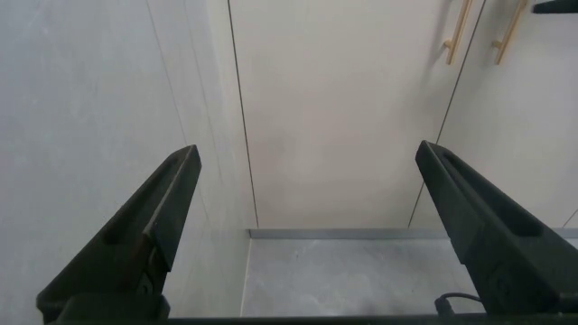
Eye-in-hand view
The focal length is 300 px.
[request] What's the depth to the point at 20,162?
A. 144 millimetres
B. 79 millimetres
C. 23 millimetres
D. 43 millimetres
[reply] A. 144 millimetres
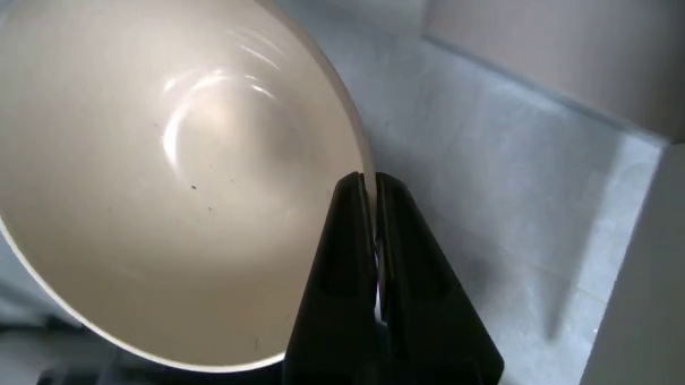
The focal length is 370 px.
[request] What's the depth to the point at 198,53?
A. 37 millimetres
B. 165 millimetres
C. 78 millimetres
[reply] B. 165 millimetres
